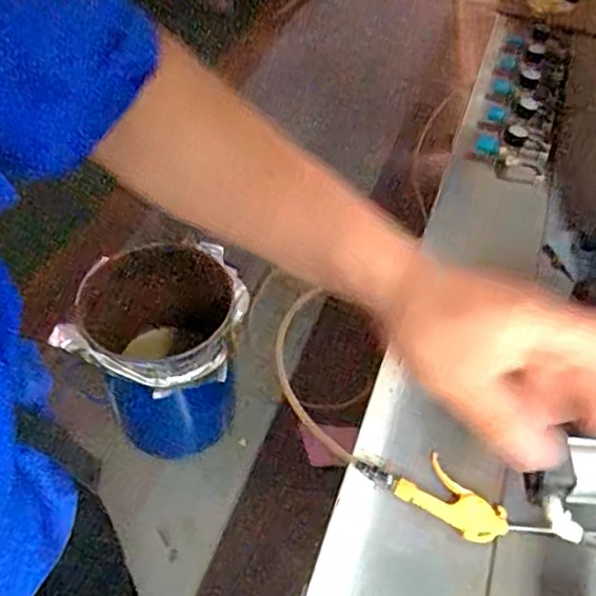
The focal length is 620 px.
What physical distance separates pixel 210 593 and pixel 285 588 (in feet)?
0.466

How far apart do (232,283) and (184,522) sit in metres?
0.490

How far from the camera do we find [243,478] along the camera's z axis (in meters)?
1.284

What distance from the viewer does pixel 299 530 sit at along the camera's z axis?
1217 millimetres

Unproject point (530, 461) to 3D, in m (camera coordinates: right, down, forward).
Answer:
(0.118, 0.083, 0.316)

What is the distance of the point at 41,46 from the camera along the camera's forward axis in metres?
0.395

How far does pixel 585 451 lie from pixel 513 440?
27.9cm

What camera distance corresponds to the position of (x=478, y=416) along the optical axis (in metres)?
0.328

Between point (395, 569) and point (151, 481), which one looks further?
point (151, 481)

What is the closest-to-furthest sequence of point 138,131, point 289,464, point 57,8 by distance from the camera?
point 57,8 → point 138,131 → point 289,464

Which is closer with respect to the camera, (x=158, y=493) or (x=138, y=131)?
(x=138, y=131)

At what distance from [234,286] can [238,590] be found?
1.885 feet

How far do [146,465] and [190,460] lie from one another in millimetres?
91

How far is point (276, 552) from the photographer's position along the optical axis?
120.8 centimetres

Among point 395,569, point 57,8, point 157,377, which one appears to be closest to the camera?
point 57,8

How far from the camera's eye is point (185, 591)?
1.167 meters

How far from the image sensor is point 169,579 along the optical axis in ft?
3.874

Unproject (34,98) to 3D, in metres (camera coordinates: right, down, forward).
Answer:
(-0.178, -0.134, 0.419)

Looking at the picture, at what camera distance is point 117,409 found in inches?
52.58

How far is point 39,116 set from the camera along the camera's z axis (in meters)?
0.426

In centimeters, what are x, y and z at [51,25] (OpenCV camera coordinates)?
(-15.3, -16.9, 38.5)

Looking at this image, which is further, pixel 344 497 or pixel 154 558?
pixel 154 558

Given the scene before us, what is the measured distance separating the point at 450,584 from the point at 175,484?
28.49 inches
